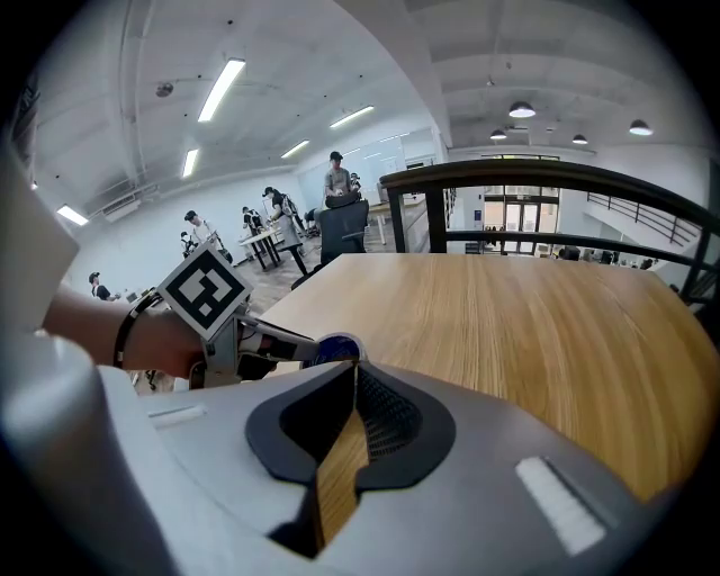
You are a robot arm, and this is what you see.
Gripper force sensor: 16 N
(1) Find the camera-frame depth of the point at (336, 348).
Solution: about 0.8 ft
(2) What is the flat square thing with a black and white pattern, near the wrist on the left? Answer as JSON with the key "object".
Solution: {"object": "fiducial marker"}
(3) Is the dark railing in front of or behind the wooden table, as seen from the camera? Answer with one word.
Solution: Behind
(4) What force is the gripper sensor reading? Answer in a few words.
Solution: 16 N
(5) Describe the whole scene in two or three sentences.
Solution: A gripper with black jaws is at the edge of a wooden table, and an arm wearing a device with a black and white square marker reaches in from the left. Behind it is a large white room where several people are standing or sitting near tables. A dark railing runs beyond the table, with glass doors in the distance.
